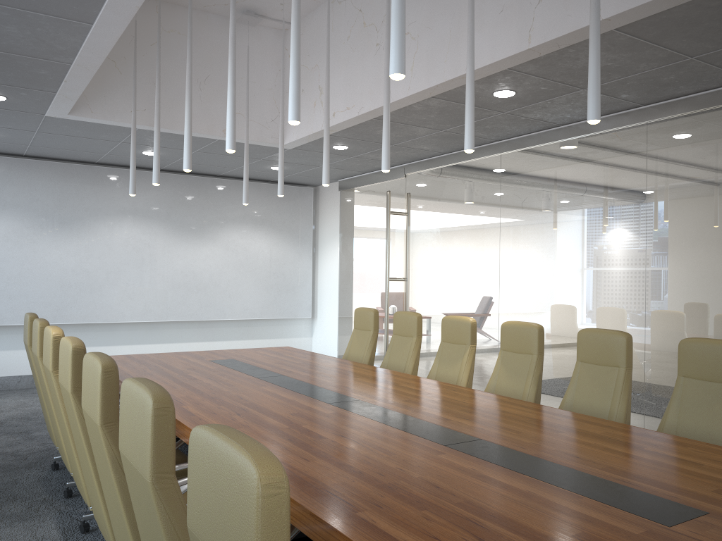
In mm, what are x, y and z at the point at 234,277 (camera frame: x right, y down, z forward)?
(-2233, 118, 11034)

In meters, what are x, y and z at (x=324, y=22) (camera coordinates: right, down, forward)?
(-0.43, -2.93, 7.36)

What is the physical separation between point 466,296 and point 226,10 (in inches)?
186

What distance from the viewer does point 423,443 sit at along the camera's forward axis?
10.7ft

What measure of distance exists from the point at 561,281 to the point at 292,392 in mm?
3760

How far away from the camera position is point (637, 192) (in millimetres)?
6289

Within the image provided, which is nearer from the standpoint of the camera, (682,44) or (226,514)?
(226,514)

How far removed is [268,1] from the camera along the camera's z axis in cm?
737

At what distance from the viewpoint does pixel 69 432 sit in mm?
3891

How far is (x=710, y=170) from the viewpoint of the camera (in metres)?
5.68

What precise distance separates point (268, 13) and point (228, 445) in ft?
24.1

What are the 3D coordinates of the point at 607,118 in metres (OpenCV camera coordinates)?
(2.59, -1.60, 6.57)

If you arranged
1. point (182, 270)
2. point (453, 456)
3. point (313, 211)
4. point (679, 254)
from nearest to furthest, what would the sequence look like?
point (453, 456) → point (679, 254) → point (182, 270) → point (313, 211)

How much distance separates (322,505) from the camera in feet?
7.74

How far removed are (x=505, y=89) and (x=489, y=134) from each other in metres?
1.82

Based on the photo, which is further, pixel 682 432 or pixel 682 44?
pixel 682 44

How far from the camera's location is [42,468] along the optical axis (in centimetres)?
562

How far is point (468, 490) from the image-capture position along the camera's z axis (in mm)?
2547

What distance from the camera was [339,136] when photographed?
774 centimetres

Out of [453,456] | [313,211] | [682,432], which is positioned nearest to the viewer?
[453,456]

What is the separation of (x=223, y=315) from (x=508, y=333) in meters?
6.68

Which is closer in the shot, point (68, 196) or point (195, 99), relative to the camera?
point (195, 99)

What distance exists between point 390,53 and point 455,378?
145 inches
